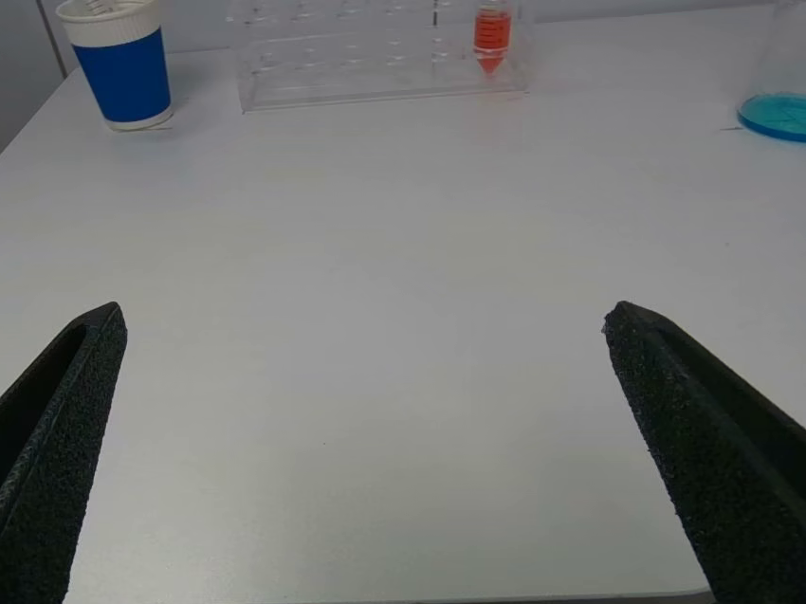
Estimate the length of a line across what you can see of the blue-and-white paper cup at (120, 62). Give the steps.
True size ≈ 6.8 cm
Edge pixels: (80, 68), (165, 56)
Size in pixels = √((165 − 80)² + (68 − 56)²) = 86 px
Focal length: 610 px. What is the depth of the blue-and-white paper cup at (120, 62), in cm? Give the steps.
Depth = focal length × true size ÷ size in pixels = 610 × 6.8 ÷ 86 = 48.2 cm
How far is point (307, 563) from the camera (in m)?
0.222
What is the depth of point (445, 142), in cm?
45.7
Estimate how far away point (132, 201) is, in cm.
43.2
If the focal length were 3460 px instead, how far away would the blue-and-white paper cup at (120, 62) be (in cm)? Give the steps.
Depth = focal length × true size ÷ size in pixels = 3460 × 6.8 ÷ 86 = 273.6 cm
